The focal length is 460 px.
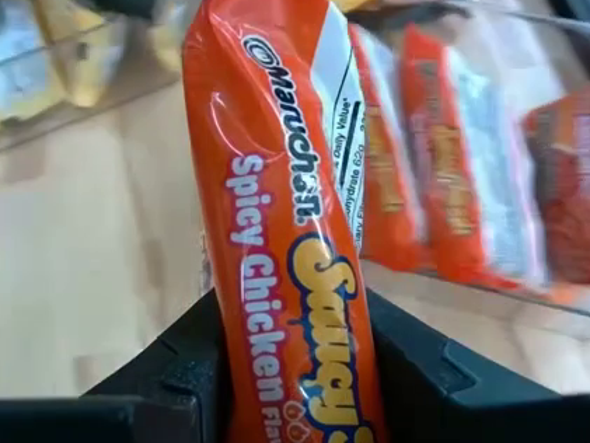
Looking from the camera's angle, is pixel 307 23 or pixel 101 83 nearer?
pixel 307 23

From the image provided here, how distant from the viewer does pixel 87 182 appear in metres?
0.313

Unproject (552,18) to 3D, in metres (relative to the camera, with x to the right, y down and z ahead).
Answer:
(0.203, -0.160, 0.386)

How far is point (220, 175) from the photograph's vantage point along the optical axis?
7.3 cm

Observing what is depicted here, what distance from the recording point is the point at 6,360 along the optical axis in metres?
0.271

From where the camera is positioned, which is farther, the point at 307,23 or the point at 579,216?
the point at 579,216

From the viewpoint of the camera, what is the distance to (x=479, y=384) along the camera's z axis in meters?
0.064

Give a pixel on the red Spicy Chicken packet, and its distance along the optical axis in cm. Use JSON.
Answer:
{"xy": [279, 217], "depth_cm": 7.1}

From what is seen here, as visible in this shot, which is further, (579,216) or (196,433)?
(579,216)

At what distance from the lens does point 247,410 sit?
0.069 meters

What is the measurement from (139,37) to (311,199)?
337mm

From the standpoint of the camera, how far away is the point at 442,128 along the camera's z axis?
9.15 inches

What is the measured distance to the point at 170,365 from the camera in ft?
0.219

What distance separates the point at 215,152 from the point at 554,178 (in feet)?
0.931

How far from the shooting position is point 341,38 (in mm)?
92

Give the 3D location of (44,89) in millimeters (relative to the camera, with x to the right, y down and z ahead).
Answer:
(-172, -91, 305)

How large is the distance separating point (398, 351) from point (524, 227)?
7.43 inches
